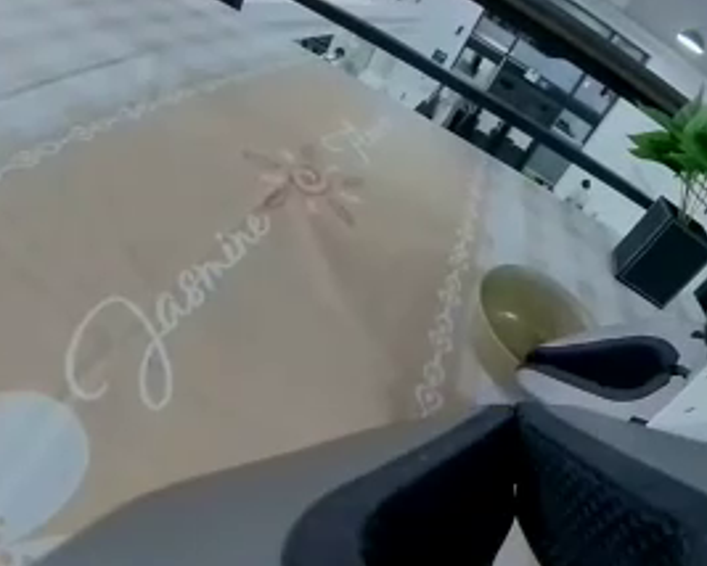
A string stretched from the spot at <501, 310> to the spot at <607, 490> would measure 10 inches.
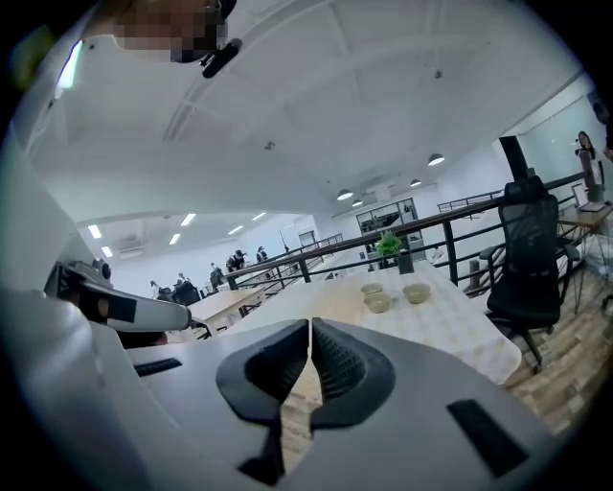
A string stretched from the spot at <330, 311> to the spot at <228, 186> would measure 112 inches.
